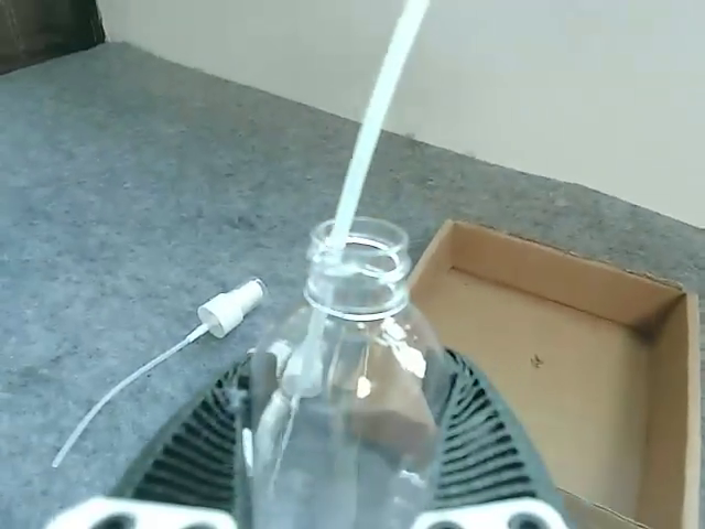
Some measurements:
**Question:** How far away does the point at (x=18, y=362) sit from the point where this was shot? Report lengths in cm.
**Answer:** ~29.1 cm.

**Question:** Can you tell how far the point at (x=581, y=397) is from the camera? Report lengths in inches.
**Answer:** ~11.2 in.

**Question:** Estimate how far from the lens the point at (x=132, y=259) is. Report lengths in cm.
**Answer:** ~36.1 cm.

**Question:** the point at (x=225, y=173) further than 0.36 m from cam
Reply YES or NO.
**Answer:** YES.

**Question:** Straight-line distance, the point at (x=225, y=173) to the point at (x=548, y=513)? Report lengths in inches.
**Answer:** ~16.8 in.

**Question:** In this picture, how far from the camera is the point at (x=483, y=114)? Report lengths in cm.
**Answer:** ~47.1 cm.

